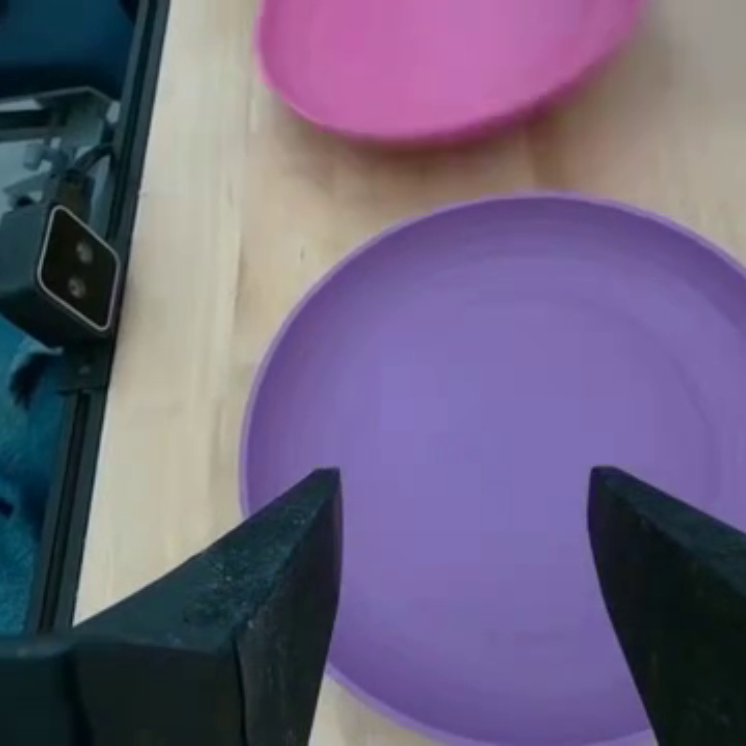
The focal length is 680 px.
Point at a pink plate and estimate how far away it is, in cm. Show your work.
Pixel: (398, 71)
Edges: (264, 71), (589, 71)
Size in pixels = 589 - 264 = 325 px
Actual size: about 15.4 cm
Distance = focal length * actual size / size in pixels = 680 * 15.4 / 325 = 32.2 cm
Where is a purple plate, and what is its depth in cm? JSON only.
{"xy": [535, 340], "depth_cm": 26.0}
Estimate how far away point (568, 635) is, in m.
0.214
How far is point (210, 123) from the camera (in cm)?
35.2
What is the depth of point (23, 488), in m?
0.315
